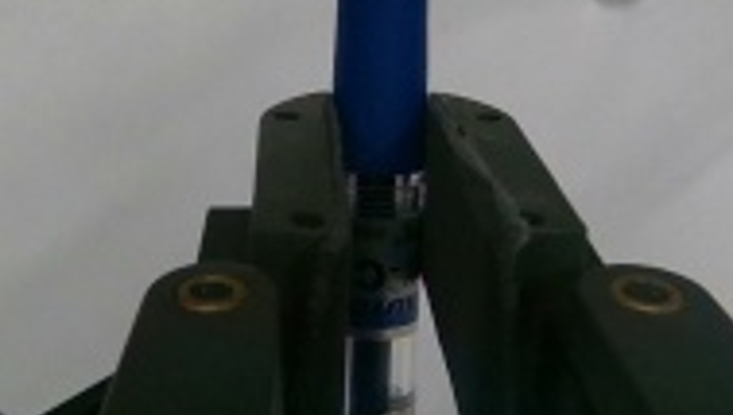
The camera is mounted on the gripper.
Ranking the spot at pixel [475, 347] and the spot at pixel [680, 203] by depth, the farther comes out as the spot at pixel [680, 203].
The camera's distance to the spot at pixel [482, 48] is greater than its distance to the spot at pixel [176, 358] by 0.144 m.
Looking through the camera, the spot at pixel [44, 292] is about 0.186 m away.
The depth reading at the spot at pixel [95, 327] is 0.184 m.
